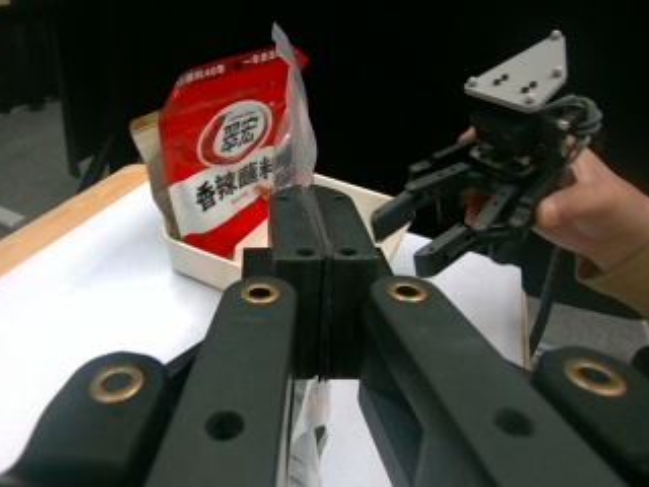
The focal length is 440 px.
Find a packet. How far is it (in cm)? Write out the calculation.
Pixel: (226, 106)
Opposite edges: (200, 248), (231, 57)
Apparent size = √((231 - 200)² + (248 - 57)²) = 193 px
Real size ≈ 18.1 cm
Distance = focal length · real size / apparent size = 440 · 18.1 / 193 = 41.3 cm
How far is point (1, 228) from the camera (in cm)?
157.8
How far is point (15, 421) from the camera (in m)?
0.324
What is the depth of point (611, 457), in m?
0.049
